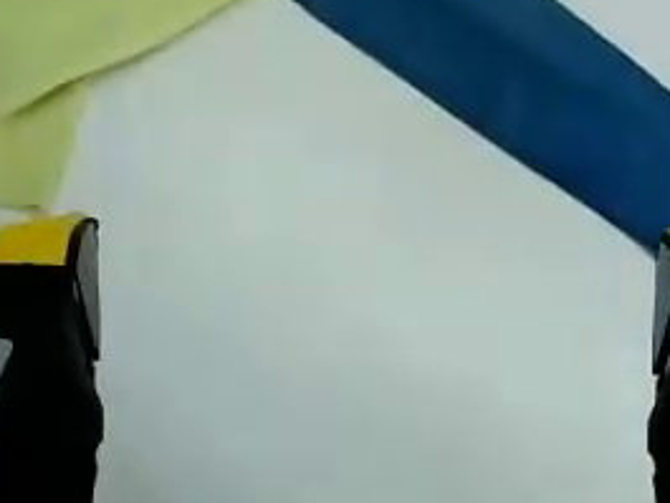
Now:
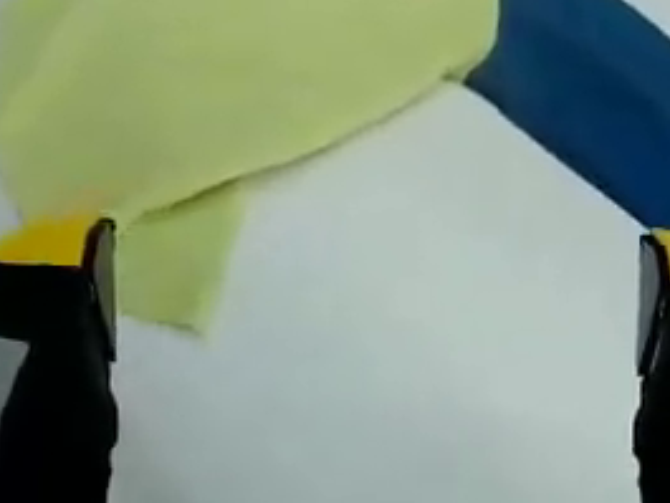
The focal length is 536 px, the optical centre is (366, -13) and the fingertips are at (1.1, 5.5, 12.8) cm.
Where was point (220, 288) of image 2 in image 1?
[62, 171]
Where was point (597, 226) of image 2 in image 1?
[396, 109]
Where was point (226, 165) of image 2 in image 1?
[70, 70]
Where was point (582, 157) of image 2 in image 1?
[381, 46]
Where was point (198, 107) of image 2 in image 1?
[50, 26]
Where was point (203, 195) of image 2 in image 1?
[50, 95]
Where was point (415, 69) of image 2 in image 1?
out of view
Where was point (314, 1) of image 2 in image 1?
out of view
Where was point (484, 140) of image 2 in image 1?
[290, 35]
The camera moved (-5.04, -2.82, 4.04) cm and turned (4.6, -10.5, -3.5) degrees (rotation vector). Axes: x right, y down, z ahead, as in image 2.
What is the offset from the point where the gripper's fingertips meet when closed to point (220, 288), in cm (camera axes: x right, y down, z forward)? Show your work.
In image 1: (62, 171)
Lens distortion: too large to triangulate
Depth ≈ 20.1 cm
Right of the camera ≈ -6.4 cm
Down from the camera ≈ 13.1 cm
From the fingertips = (right, down, depth) - fingertips = (-6.4, 13.1, 20.1) - (1.1, 5.5, 12.8) = (-7.5, 7.6, 7.3) cm
Is that point where the fingertips would close? no
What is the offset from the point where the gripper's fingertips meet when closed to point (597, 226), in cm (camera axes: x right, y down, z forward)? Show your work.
In image 1: (396, 109)
Lens distortion: too large to triangulate
Depth ≈ 21.7 cm
Right of the camera ≈ 10.8 cm
Down from the camera ≈ 11.2 cm
From the fingertips = (right, down, depth) - fingertips = (10.8, 11.2, 21.7) - (1.1, 5.5, 12.8) = (9.7, 5.7, 8.9) cm
Is that point where the fingertips would close? no
